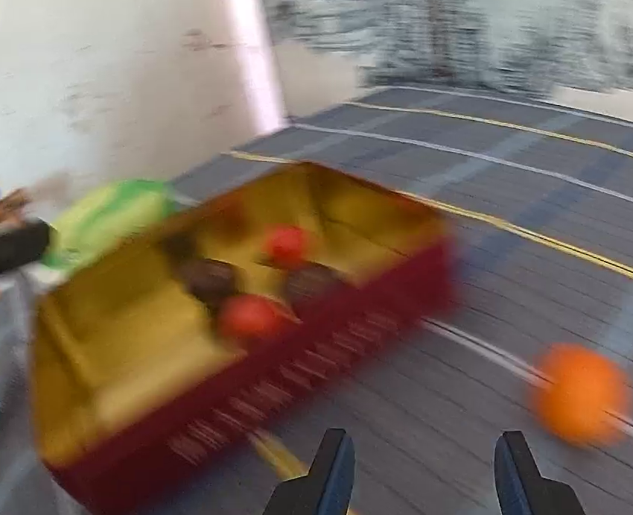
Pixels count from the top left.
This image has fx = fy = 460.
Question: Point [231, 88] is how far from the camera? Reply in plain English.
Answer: About 115.7 centimeters.

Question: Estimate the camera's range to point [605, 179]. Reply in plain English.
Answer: Looks like 35.0 centimeters.

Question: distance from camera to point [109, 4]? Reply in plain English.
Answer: 87.5 centimeters or so.

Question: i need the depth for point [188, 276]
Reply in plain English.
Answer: About 29.2 centimeters.

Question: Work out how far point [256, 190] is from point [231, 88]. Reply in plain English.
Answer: That's roughly 91.2 centimeters.

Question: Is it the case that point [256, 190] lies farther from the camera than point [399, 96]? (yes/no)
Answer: no

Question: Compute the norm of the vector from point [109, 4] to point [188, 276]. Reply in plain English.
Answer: My estimate is 93.9 centimeters.

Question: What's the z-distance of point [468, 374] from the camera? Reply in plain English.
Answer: That's 20.8 centimeters.

